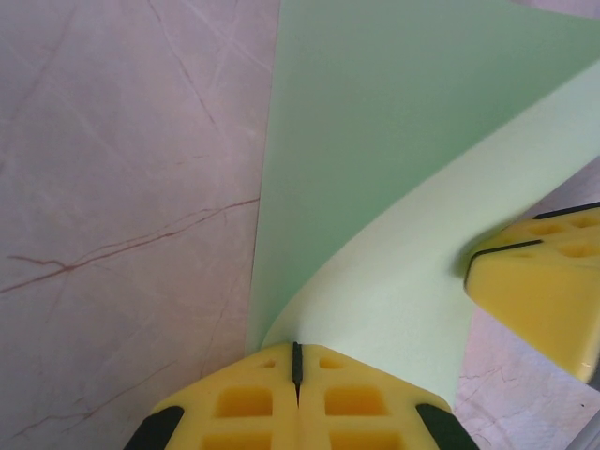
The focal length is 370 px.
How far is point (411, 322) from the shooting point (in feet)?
0.394

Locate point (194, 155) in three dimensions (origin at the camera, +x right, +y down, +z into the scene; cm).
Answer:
(-1.8, -1.3, 6.6)

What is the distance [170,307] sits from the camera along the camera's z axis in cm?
7.1

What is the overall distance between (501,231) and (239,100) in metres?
0.116

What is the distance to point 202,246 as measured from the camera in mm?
72

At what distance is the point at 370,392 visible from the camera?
6.9 cm

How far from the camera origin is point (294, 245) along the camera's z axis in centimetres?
8.3

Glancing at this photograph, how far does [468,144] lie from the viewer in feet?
0.363

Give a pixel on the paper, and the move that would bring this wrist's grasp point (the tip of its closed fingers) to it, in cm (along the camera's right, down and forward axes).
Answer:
(394,141), offset (2.4, -5.7, 0.0)

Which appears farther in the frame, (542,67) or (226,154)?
(542,67)

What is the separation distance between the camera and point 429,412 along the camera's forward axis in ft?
0.196

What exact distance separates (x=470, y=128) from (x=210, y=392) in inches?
3.92

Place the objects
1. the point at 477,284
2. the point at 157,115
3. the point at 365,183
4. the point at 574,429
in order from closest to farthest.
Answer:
the point at 157,115, the point at 365,183, the point at 477,284, the point at 574,429

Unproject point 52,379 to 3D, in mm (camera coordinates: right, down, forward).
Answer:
(-41, 26, 62)

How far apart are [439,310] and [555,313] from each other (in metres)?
0.036

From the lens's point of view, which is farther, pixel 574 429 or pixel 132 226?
pixel 574 429

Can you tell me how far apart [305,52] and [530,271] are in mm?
86

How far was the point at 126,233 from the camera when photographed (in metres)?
0.063
